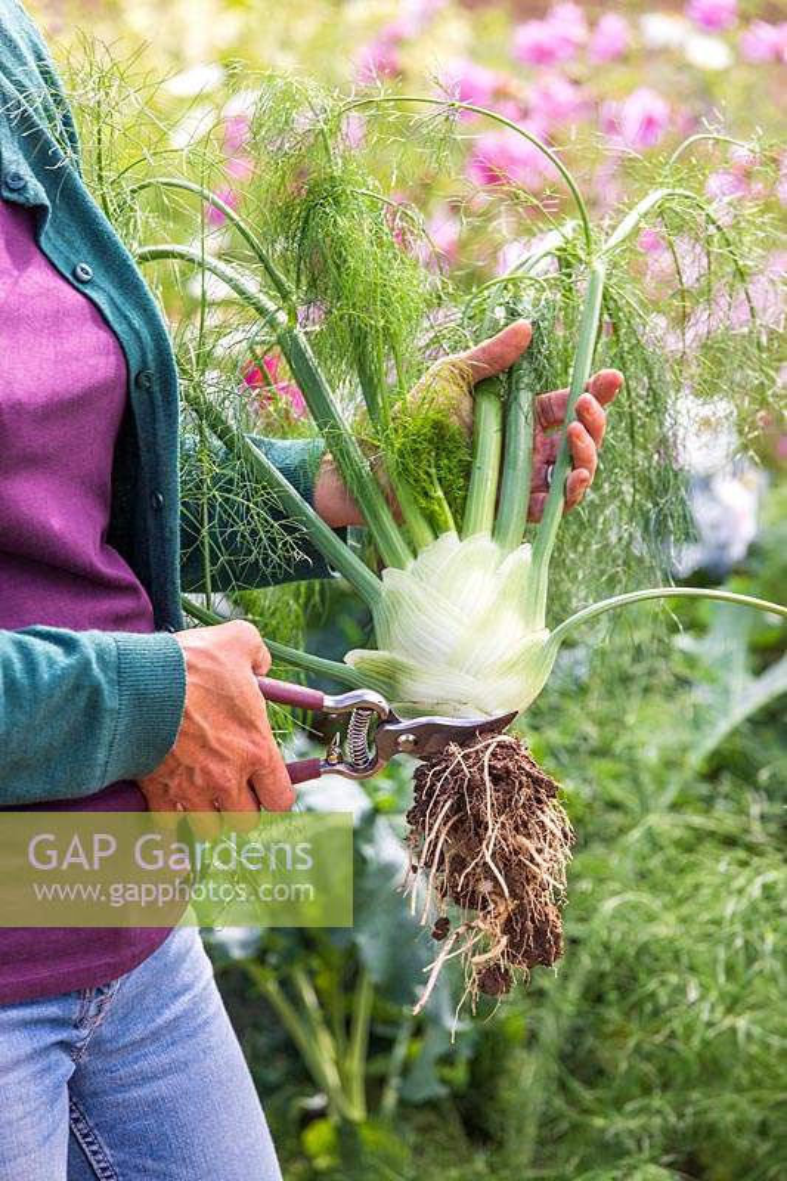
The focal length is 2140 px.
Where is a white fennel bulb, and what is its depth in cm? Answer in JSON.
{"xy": [458, 632], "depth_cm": 110.7}
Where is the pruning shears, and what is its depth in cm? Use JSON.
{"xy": [372, 730], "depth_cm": 107.2}
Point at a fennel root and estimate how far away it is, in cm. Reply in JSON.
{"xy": [490, 861], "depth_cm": 106.4}
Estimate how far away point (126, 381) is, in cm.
100.8
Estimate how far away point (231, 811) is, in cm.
99.8
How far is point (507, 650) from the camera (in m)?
1.107
